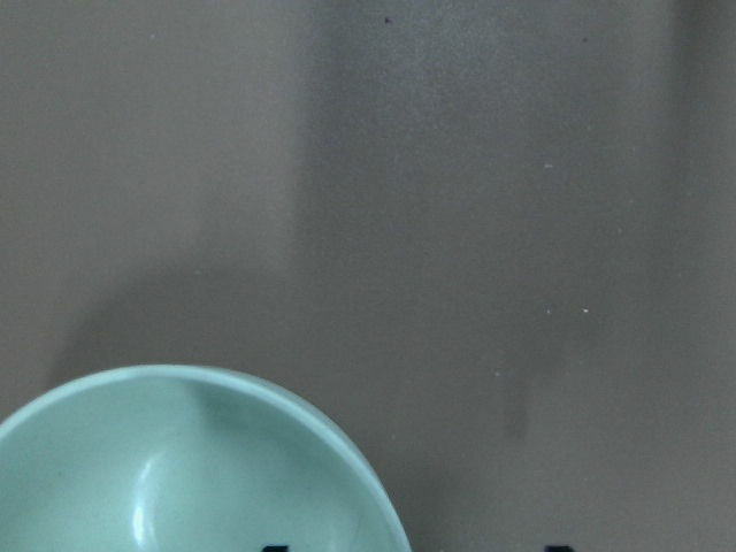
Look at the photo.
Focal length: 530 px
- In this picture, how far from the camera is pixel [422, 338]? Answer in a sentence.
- Looking through the camera, pixel [422, 338] is about 0.19m away.
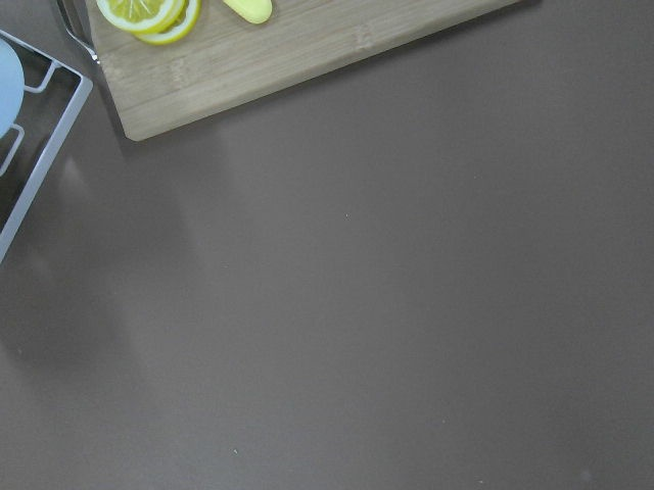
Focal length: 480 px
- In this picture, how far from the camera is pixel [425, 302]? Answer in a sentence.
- Looking through the camera, pixel [425, 302] is about 0.36m away.
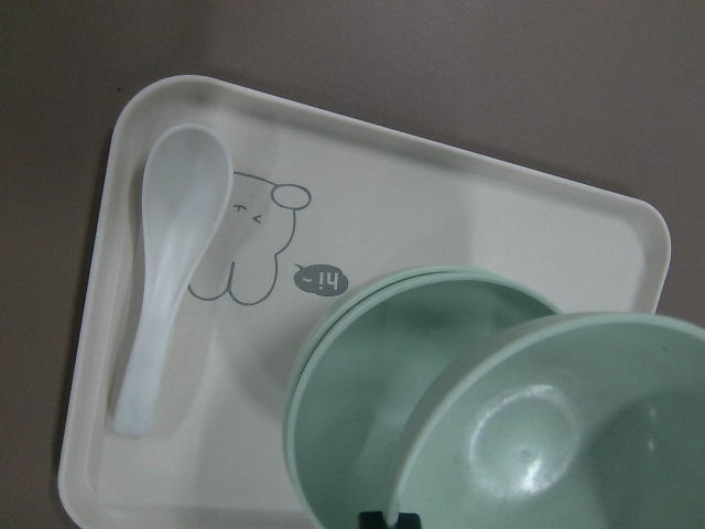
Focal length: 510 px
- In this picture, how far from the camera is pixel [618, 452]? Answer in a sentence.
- Looking through the camera, pixel [618, 452] is about 0.20m away.
